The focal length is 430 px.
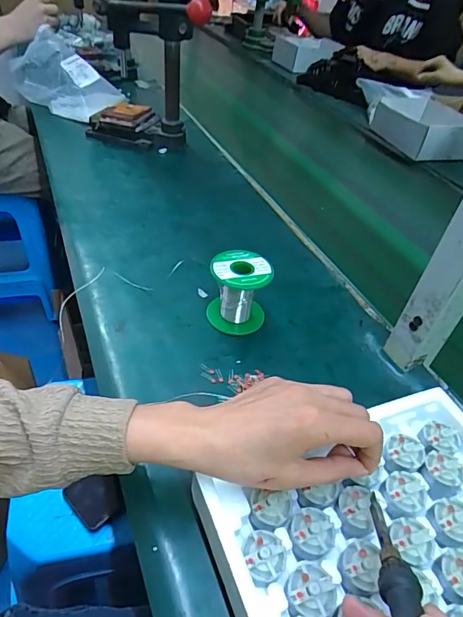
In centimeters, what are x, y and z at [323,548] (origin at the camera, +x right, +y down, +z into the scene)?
(6.4, 16.8, 29.7)

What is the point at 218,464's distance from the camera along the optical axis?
28.5cm

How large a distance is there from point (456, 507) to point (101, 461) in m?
0.27

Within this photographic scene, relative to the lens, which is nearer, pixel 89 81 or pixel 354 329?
pixel 354 329

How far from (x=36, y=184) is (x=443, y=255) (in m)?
1.05

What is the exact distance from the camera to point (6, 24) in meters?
0.99

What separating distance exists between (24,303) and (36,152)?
20.89 inches

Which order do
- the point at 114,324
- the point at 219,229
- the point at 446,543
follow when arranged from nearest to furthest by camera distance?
1. the point at 446,543
2. the point at 114,324
3. the point at 219,229

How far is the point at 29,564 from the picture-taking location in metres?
0.53

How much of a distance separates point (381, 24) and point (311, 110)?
0.72 meters

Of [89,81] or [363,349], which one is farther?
[89,81]

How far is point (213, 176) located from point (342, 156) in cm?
45.5

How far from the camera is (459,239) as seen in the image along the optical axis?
1.246ft

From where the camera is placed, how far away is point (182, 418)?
0.30 m

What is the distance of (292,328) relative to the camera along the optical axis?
0.52 metres

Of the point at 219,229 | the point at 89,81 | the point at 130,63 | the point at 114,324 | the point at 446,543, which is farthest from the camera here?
the point at 130,63

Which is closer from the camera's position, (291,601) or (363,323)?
(291,601)

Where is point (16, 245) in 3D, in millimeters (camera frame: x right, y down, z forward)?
(-833, -243, 1638)

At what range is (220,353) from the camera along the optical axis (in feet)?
1.55

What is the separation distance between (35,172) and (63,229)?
59.0cm

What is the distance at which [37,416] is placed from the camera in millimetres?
288

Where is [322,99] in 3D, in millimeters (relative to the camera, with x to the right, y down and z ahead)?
(265, -615, 1291)

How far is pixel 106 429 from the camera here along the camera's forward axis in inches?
11.41
